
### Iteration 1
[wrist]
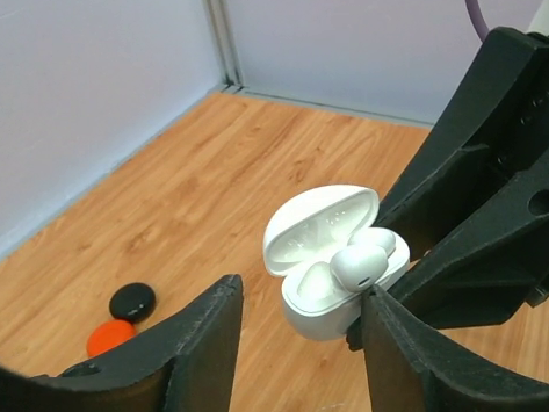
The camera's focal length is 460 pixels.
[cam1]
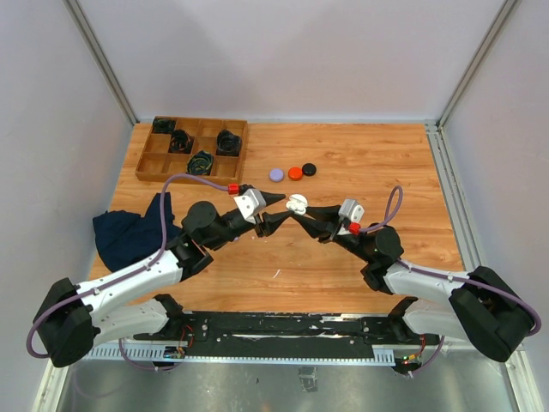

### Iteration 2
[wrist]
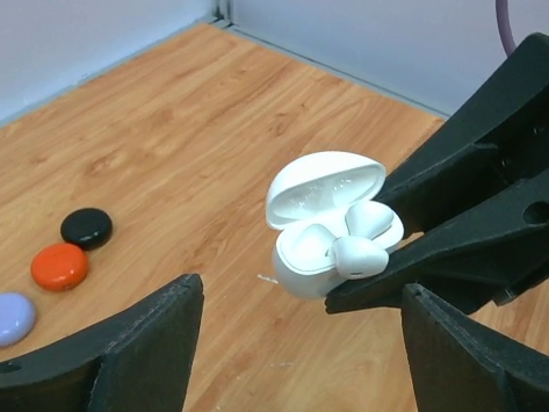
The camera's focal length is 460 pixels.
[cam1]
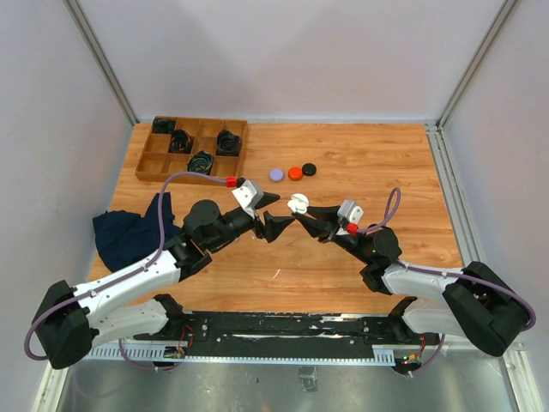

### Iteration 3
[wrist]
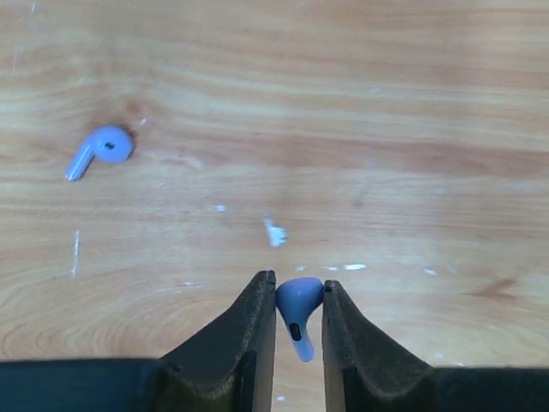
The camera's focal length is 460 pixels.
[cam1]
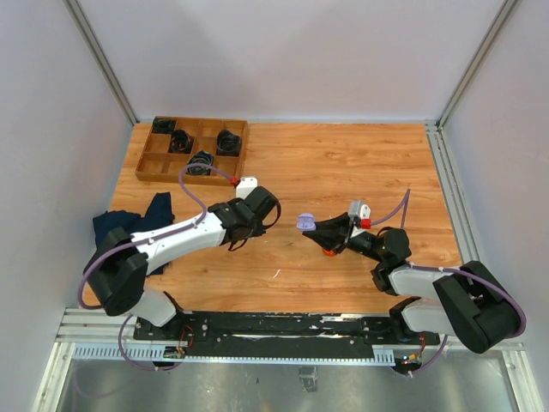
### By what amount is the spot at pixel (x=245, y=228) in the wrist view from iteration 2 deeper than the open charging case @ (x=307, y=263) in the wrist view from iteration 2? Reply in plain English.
The offset in depth of the spot at pixel (x=245, y=228) in the wrist view from iteration 2 relative to the open charging case @ (x=307, y=263) in the wrist view from iteration 2 is 34.5cm.

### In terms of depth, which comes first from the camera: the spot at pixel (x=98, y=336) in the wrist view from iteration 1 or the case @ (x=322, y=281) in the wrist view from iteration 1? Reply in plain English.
Between the spot at pixel (x=98, y=336) in the wrist view from iteration 1 and the case @ (x=322, y=281) in the wrist view from iteration 1, the one more in the foreground is the case @ (x=322, y=281) in the wrist view from iteration 1.

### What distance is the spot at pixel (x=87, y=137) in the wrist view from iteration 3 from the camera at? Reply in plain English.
From where the picture was taken, the spot at pixel (x=87, y=137) in the wrist view from iteration 3 is about 20.5cm away.

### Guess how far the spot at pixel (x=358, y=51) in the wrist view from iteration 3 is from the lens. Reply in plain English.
In camera coordinates, the spot at pixel (x=358, y=51) in the wrist view from iteration 3 has a depth of 20.5cm.

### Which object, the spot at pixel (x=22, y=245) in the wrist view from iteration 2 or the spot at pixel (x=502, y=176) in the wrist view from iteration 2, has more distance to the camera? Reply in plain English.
Given the spot at pixel (x=22, y=245) in the wrist view from iteration 2 and the spot at pixel (x=502, y=176) in the wrist view from iteration 2, the farther one from the lens is the spot at pixel (x=22, y=245) in the wrist view from iteration 2.

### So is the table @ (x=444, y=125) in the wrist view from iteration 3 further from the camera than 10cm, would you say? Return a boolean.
true

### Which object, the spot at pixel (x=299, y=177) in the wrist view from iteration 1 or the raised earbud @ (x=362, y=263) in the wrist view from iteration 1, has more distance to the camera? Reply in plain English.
Depth comparison of the spot at pixel (x=299, y=177) in the wrist view from iteration 1 and the raised earbud @ (x=362, y=263) in the wrist view from iteration 1: the farther is the spot at pixel (x=299, y=177) in the wrist view from iteration 1.

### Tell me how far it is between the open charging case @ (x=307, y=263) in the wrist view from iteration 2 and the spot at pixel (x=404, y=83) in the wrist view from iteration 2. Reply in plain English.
Between the open charging case @ (x=307, y=263) in the wrist view from iteration 2 and the spot at pixel (x=404, y=83) in the wrist view from iteration 2, the distance is 69.3cm.

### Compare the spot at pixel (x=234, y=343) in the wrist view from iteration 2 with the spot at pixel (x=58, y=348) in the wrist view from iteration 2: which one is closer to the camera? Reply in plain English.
Measured from the camera, the closer of the spot at pixel (x=234, y=343) in the wrist view from iteration 2 and the spot at pixel (x=58, y=348) in the wrist view from iteration 2 is the spot at pixel (x=58, y=348) in the wrist view from iteration 2.

